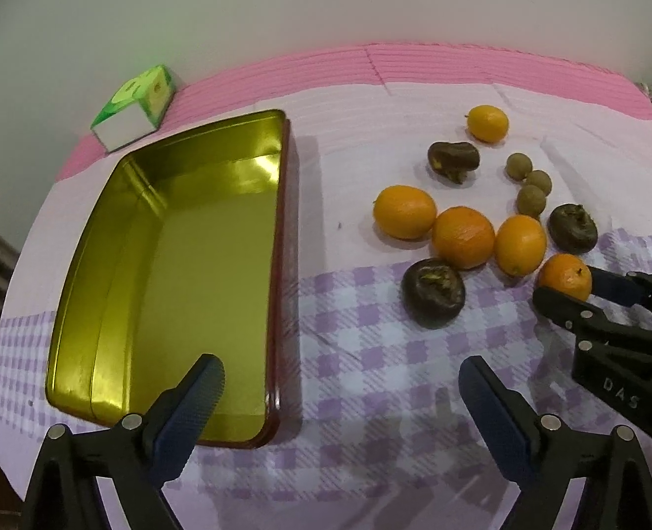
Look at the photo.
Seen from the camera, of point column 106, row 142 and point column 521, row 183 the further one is point column 106, row 142.
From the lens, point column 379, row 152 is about 24.8 cm away.
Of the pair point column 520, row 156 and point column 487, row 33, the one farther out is point column 487, row 33.
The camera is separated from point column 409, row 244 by 19.8 cm.
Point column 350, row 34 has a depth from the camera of 36.7 cm.
